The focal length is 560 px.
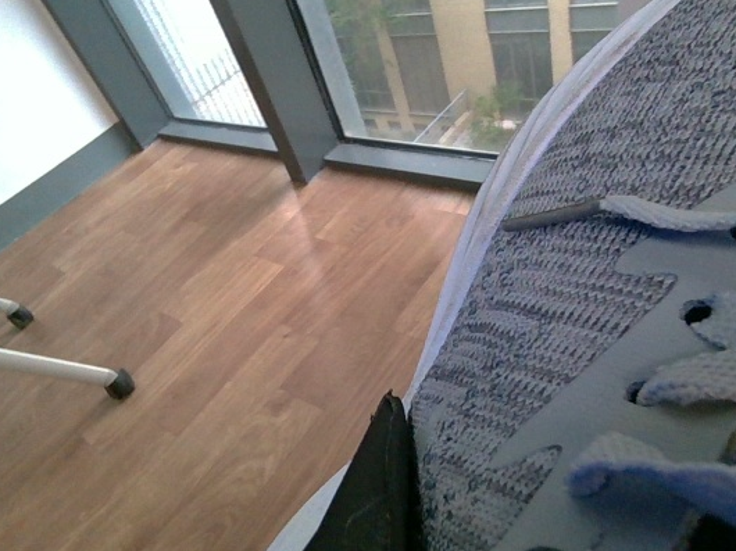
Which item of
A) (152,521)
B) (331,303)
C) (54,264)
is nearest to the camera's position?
(152,521)

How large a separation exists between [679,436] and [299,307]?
1.06 m

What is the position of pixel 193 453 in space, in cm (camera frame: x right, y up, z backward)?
(-29.1, -29.6, -90.6)

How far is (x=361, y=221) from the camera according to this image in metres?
1.28

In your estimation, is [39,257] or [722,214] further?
[39,257]

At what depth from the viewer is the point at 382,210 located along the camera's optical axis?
4.234 ft

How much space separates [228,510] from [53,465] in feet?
1.32

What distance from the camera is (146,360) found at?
1123 millimetres

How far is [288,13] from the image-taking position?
4.139 ft

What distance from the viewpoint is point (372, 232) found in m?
1.23

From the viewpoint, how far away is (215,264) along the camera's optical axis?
1.32 metres

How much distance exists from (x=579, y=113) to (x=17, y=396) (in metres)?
1.35

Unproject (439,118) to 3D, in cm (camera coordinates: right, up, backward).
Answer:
(16.1, 35.3, -126.4)

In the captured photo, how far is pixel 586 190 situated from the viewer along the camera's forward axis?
0.10 m

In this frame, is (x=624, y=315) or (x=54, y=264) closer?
(x=624, y=315)

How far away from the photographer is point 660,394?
2.54 inches

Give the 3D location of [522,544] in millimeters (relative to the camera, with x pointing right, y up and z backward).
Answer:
(18, -31, -63)

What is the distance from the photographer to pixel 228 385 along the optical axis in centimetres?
100.1

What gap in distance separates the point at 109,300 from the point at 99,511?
59.0 cm

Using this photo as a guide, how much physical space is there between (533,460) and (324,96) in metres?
1.40

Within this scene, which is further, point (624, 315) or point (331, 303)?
point (331, 303)

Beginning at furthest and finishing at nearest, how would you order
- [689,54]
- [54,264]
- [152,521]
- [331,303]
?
[54,264]
[331,303]
[152,521]
[689,54]

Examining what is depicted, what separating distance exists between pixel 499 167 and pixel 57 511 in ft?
3.39
